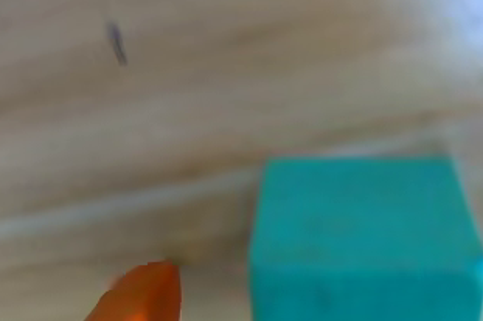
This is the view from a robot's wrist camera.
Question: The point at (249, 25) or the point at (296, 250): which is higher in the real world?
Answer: The point at (296, 250) is higher.

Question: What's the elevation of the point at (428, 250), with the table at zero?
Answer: It's 0.035m up.

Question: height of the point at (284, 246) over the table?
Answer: Its height is 0.034m.

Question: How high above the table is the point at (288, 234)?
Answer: Its height is 0.031m.

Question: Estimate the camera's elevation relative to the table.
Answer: The camera is at 0.119m.

